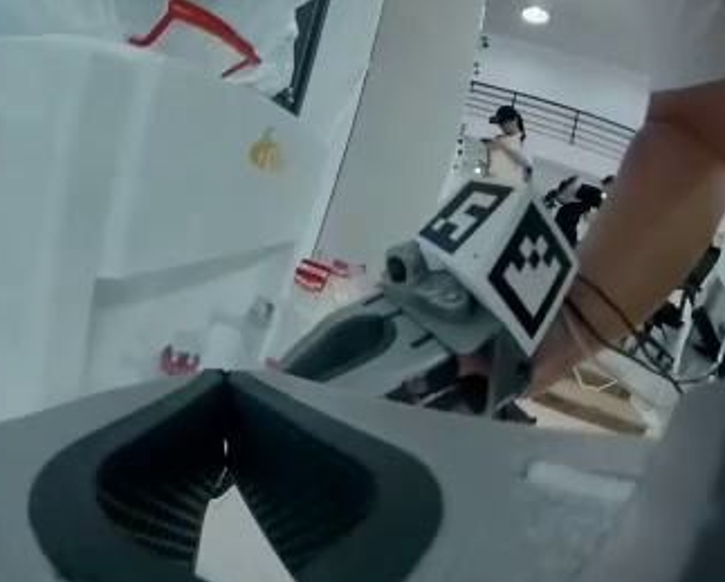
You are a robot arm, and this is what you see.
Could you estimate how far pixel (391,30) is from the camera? 47.8 inches
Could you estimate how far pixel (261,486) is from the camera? 3.7 inches
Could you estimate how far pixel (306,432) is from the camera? 3.0 inches
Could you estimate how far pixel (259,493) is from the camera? 3.7 inches
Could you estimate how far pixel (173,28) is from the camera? 6.0 inches
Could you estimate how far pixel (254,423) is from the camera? 3.8 inches
